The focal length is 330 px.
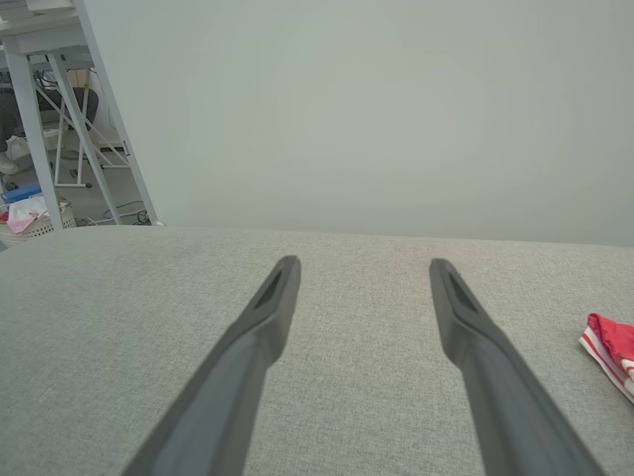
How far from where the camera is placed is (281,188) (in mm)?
764

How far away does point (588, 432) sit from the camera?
0.625 feet

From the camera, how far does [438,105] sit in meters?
0.58

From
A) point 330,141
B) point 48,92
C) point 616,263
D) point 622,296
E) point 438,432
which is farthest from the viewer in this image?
point 48,92

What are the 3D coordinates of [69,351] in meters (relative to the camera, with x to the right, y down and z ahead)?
(-0.232, 0.107, 0.322)

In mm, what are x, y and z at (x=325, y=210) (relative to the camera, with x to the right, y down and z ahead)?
(20, -63, 755)

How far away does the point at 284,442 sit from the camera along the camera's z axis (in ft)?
0.72

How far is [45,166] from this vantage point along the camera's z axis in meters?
1.20

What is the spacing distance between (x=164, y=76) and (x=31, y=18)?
1.627 feet

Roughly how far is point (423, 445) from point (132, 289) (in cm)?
35.5

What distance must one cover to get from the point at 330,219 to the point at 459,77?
0.39 m

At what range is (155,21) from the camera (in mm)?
671

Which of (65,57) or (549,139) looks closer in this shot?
(549,139)

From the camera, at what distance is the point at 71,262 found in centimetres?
48.5

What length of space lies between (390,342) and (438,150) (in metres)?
0.46

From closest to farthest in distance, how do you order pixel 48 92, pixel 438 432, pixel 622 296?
pixel 438 432 → pixel 622 296 → pixel 48 92

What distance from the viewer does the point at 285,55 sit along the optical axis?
620 millimetres

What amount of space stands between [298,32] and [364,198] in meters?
0.34

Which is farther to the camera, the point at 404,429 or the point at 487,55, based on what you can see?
the point at 487,55

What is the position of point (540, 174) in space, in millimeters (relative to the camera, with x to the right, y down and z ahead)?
(430, -122, 577)

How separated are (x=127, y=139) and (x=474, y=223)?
0.84 meters

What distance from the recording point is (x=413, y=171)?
0.65 meters

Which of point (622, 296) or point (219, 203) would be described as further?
point (219, 203)
